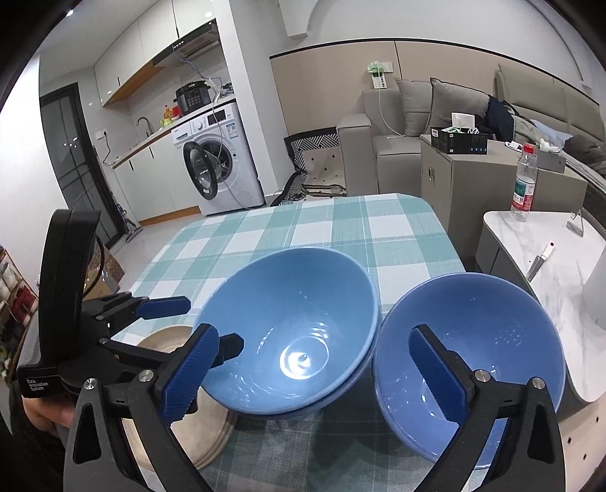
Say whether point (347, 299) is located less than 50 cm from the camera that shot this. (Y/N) Y
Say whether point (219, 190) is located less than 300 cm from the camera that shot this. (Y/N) Y
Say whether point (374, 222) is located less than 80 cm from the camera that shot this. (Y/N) Y
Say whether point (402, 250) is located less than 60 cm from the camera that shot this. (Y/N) Y
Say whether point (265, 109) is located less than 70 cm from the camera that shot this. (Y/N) N
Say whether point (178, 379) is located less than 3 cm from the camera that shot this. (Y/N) N
